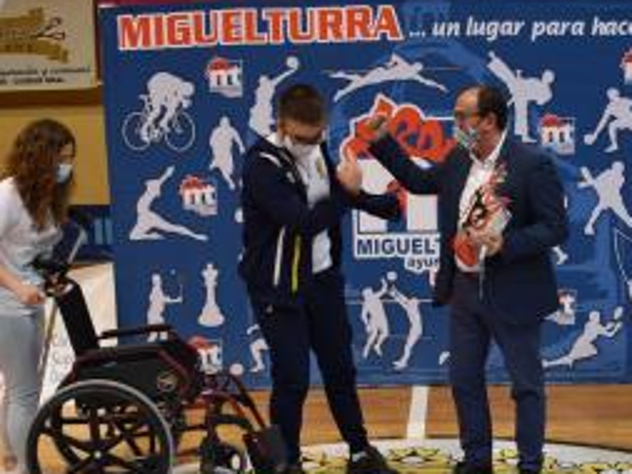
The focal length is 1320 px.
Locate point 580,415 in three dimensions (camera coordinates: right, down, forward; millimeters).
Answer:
(1209, 818, 5929)

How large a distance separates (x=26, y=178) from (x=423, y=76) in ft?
7.86

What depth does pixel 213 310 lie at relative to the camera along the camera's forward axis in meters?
6.63

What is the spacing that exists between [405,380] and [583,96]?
1.67 m

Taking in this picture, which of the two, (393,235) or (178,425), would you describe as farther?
(393,235)

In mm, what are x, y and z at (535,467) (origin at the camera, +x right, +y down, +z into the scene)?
(780, 824, 4621)

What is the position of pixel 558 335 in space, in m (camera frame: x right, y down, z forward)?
(1.20, 0.49, 6.47)

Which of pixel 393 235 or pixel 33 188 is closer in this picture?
pixel 33 188

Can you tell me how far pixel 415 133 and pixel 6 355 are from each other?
2.41 metres

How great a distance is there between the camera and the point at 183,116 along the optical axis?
21.6 ft

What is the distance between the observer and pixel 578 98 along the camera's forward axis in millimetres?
6393

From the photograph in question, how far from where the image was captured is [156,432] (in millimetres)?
4491

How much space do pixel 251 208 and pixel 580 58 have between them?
244 centimetres

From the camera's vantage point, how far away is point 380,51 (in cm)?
644

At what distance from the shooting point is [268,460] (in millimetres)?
4601

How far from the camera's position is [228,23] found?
652 cm

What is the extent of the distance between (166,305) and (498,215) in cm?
264

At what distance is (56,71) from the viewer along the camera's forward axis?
43.4ft

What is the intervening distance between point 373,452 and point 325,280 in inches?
28.6

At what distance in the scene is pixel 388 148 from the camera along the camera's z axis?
470cm

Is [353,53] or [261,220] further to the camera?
[353,53]
